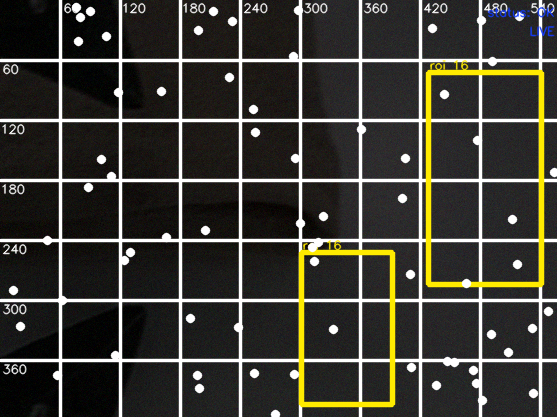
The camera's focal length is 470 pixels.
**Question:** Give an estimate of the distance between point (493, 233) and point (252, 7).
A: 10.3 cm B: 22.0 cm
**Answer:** B

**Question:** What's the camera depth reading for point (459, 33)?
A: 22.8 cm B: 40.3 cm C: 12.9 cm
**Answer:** B

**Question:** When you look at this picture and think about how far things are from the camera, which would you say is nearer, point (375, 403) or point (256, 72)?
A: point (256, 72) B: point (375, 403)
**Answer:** B

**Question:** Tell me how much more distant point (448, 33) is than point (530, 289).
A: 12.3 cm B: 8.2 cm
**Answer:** A

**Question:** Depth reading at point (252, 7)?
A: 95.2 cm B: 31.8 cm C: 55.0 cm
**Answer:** B

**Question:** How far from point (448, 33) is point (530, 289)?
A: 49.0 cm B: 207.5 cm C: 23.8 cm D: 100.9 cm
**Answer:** C

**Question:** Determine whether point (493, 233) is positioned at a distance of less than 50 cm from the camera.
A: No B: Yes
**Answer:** B

